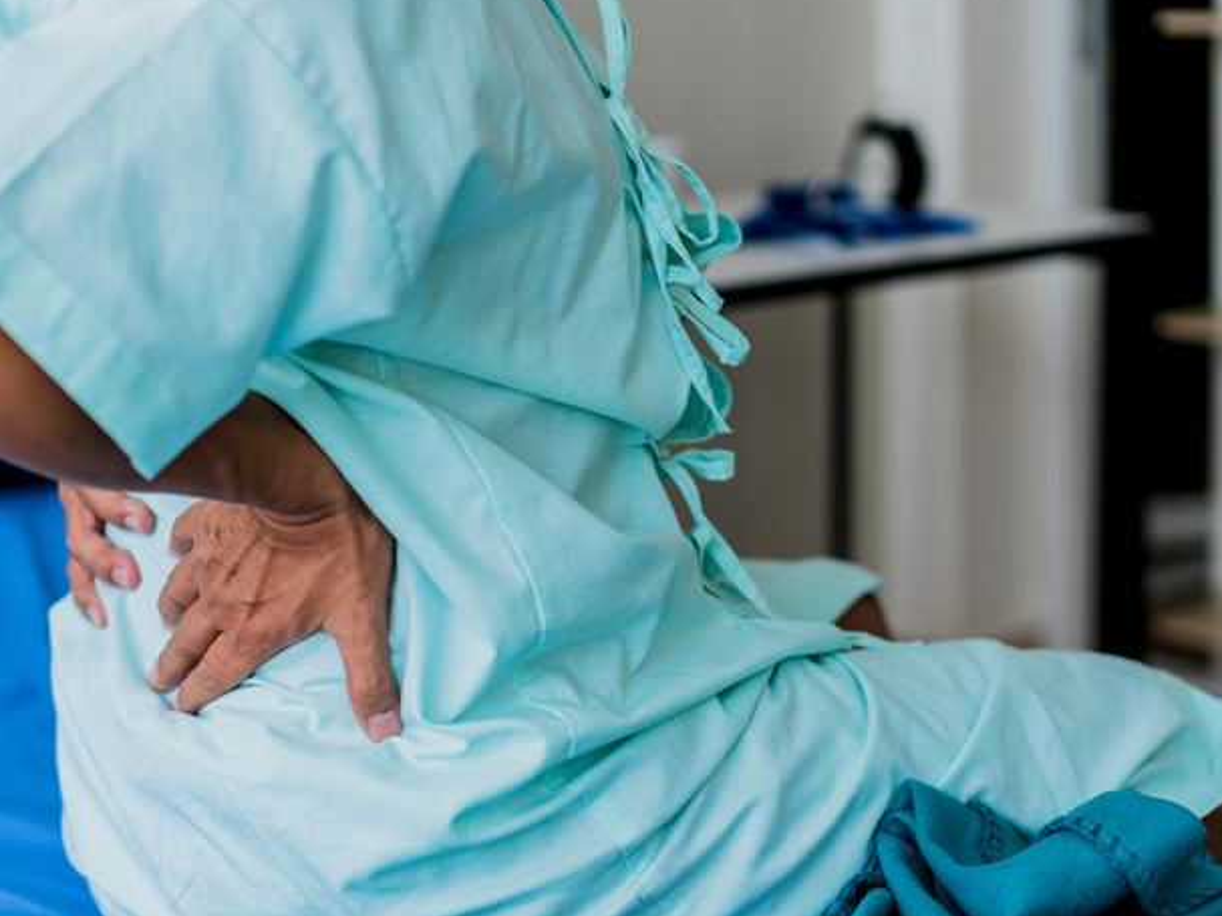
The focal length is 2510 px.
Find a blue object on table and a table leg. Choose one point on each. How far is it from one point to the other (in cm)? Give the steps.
Blue object on table: pixel (842, 216), depth: about 310.1 cm
Table leg: pixel (840, 423), depth: about 350.3 cm
Offset across the image: about 24.0 cm
Depth offset = 350.3 - 310.1 = 40.2 cm
Straight-line distance = sqrt(offset across the image^2 + depth offset^2) = sqrt(24.0^2 + 40.2^2) = 46.8 cm
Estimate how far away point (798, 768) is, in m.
1.468
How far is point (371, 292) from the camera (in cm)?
124.6
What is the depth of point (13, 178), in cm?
115.9
